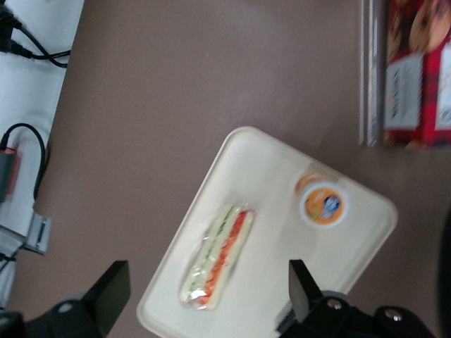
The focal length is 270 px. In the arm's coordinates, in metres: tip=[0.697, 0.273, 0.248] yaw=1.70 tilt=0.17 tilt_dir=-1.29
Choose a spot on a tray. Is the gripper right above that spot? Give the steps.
Tray: at (256, 170)
Where the gripper would land: (252, 179)
Offset right in the image ≈ 0.006 m
Offset up in the image ≈ 0.012 m
Image right, in the arm's axes = (cos(yaw), sin(yaw)) = (cos(1.70), sin(1.70)) = (-0.129, 0.992)
Image up, in the arm's axes = (-sin(yaw), cos(yaw)) = (-0.992, -0.129)
Move = offset right × image right + offset up × image up = 0.006 × (-0.129, 0.992) + 0.012 × (-0.992, -0.129) = (-0.013, 0.004) m
Target = tip + move = (0.697, 0.273) + (-0.013, 0.004) = (0.684, 0.277) m
Distance to move = √((-0.013)² + 0.004²) = 0.014 m
Lined up (within 0.02 m)? 0.014 < 0.02, so yes
